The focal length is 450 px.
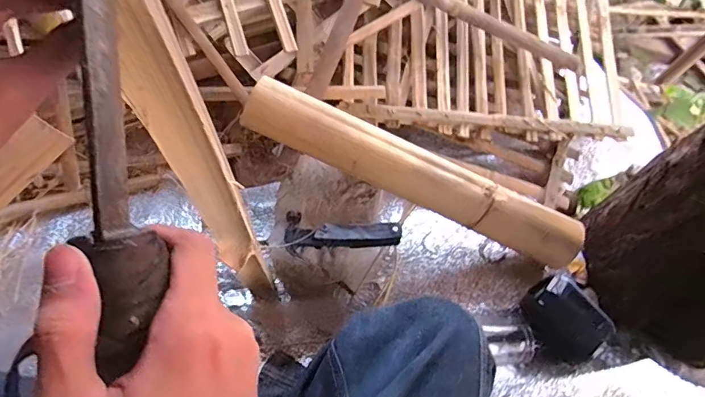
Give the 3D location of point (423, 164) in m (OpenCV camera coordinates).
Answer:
(0.100, -0.047, 0.630)

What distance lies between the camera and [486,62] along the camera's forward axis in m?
0.784

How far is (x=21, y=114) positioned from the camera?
206 mm

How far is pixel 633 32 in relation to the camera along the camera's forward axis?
154.8 centimetres

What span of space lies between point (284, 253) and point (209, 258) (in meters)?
0.422

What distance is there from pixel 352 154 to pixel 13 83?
0.446 m

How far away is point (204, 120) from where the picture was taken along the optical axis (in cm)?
30.4

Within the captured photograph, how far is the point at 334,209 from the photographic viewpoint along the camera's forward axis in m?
0.660

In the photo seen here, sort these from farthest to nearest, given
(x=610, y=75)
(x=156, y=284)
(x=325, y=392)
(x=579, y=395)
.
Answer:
(x=610, y=75) → (x=579, y=395) → (x=325, y=392) → (x=156, y=284)

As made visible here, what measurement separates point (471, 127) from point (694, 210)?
0.337 meters

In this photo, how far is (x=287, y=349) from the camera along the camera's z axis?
2.082 ft

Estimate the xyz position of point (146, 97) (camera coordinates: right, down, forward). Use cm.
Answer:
(-13.2, -6.5, 28.8)

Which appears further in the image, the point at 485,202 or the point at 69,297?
the point at 485,202

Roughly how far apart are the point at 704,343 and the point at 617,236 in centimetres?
15.7

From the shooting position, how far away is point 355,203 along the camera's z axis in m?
0.662

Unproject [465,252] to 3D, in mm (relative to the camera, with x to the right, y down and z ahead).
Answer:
(177, 84, 708)

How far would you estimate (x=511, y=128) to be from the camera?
73.7 centimetres

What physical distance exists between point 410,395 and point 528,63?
23.15 inches

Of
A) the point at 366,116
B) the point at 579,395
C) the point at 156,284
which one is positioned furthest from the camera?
the point at 366,116

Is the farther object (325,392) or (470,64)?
(470,64)

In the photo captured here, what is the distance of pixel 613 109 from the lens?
0.783 metres

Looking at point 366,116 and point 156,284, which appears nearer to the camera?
point 156,284

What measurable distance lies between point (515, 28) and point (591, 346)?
51.1cm
